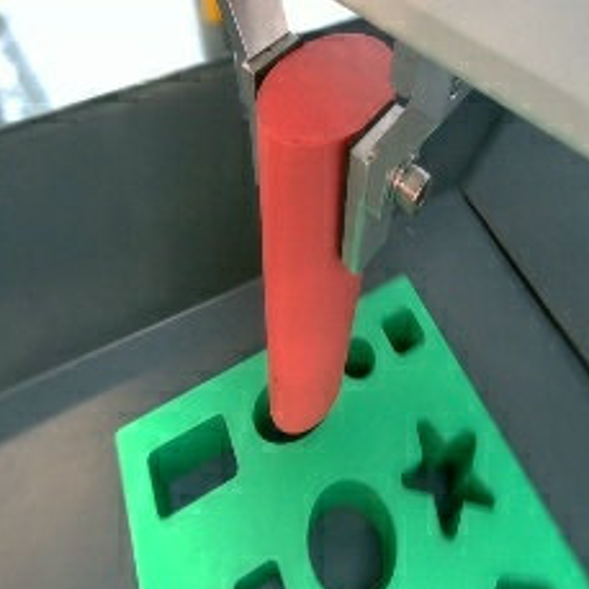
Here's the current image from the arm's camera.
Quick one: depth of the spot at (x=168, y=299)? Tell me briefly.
354 millimeters from the camera.
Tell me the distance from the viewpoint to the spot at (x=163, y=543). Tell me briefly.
That's 236 millimeters.
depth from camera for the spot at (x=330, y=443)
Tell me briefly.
Depth: 262 millimeters.
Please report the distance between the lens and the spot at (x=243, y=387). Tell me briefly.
279 millimeters from the camera.
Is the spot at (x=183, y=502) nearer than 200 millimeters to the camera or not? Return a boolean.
false
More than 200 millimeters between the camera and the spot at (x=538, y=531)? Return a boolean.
true
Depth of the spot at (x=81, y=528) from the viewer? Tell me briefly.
About 287 millimeters.
